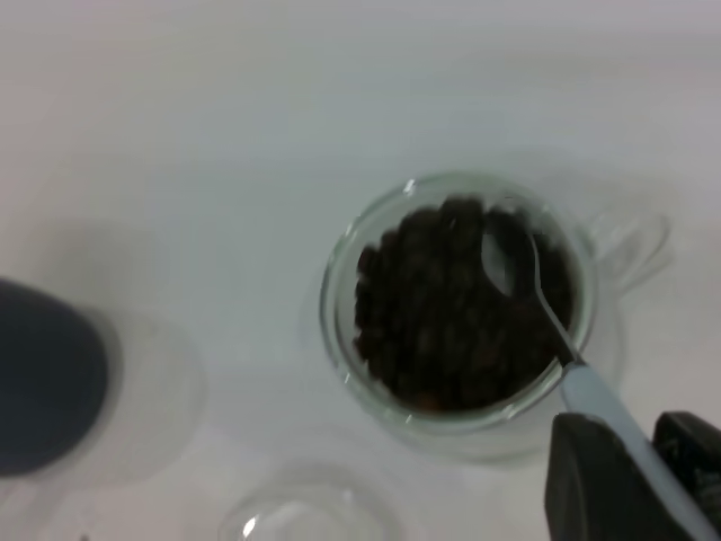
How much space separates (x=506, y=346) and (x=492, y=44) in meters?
0.18

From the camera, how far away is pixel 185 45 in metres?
0.41

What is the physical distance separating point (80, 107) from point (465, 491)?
0.32 meters

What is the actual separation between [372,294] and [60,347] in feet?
0.52

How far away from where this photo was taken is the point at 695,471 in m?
0.11

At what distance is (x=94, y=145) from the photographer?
1.331ft

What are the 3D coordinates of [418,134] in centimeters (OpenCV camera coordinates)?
(3.1, -6.9, 33.1)

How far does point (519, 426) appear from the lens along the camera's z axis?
0.871 ft

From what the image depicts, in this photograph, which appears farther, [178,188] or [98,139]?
[98,139]

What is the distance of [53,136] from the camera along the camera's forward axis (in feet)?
1.38

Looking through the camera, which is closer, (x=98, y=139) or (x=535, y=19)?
(x=535, y=19)

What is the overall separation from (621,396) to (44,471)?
0.27 m

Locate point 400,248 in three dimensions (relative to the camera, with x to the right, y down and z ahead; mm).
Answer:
(16, -10, 236)

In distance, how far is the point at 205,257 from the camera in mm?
348

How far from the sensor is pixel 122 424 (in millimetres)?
329

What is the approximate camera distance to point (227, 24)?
40.6 cm

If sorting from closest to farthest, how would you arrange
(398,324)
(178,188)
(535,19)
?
(398,324)
(535,19)
(178,188)

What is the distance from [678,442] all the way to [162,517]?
24.6cm

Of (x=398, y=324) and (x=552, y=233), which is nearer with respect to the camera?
(x=552, y=233)

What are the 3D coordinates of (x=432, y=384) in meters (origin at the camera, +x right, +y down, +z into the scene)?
(0.024, 0.034, 0.215)

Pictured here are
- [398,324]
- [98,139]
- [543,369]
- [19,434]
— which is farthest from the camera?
[98,139]

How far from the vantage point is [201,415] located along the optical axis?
1.036 ft

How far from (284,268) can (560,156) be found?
0.446ft
